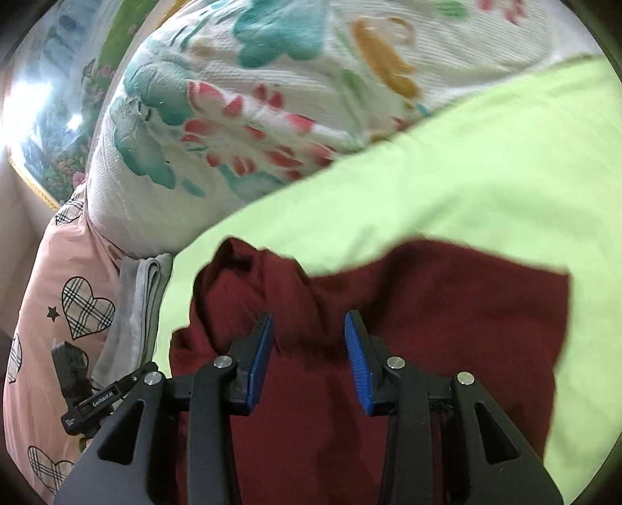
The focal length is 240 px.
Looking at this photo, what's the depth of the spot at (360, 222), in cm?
24.1 centimeters
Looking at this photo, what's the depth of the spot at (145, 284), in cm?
48.8 centimeters
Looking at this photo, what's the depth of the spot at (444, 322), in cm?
14.6 centimeters
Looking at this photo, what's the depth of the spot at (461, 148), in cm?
18.8 centimeters
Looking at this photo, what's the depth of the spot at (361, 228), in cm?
23.6 centimeters
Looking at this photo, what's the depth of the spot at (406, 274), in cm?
17.4 centimeters
